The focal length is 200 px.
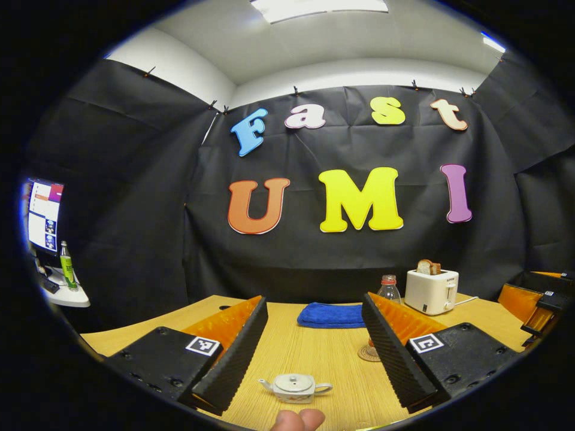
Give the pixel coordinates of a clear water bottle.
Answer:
[389, 290]

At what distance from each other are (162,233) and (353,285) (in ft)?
2.729

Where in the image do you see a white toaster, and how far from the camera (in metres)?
(430,290), 0.384 metres

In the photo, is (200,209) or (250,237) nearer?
(250,237)

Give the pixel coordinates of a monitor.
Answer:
[45, 216]

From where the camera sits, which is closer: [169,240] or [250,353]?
[250,353]

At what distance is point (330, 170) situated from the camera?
0.743 meters

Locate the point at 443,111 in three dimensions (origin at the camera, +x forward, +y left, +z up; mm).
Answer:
(588, -789, 652)

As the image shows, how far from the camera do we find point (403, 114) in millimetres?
684

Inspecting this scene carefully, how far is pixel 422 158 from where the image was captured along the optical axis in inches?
24.51

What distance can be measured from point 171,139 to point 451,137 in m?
1.395

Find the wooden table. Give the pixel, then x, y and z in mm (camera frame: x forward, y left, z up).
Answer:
(324, 352), at (307, -66, -345)

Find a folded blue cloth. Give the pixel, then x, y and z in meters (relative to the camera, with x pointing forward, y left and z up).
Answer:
(331, 315), at (0.478, -0.119, -0.339)

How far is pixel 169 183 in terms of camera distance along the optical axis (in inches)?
30.09

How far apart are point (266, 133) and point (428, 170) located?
81.3cm

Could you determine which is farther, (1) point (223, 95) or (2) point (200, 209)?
(1) point (223, 95)

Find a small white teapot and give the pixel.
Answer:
(296,388)

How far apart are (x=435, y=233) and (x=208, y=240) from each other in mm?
956

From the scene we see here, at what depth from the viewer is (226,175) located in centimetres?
89.6

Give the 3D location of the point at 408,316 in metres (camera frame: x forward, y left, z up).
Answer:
(0.083, -0.072, -0.072)

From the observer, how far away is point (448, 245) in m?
0.532

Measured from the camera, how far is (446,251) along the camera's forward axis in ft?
1.745

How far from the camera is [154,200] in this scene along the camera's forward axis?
69.1cm
